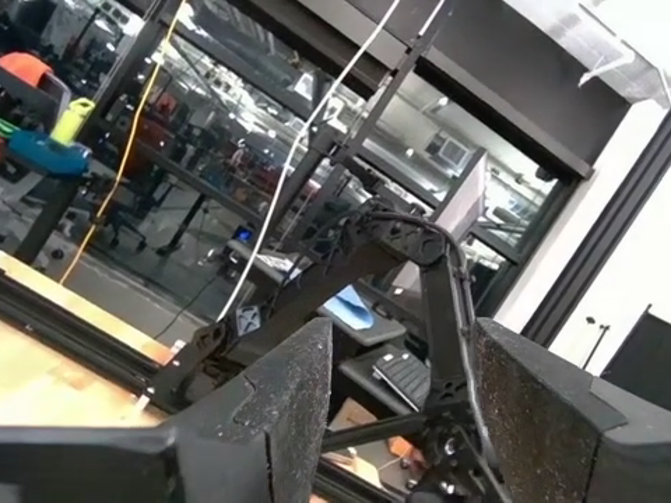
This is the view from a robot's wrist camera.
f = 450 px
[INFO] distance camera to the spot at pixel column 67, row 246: 104.7 in
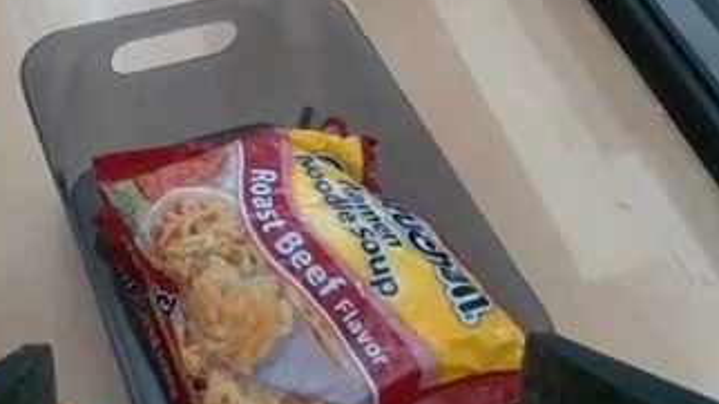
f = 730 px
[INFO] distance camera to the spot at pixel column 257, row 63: 13.2 in
